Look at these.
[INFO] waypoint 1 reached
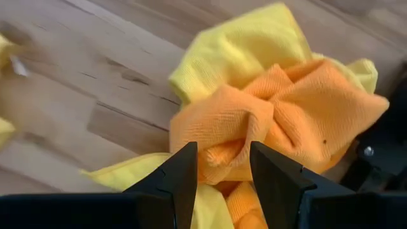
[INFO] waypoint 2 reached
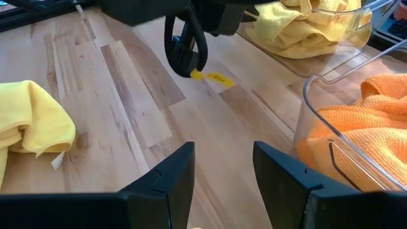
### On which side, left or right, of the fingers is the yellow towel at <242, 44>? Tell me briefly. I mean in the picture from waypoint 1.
The answer is right.

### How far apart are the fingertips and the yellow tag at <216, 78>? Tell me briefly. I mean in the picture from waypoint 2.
I'd put it at 9.4 inches.

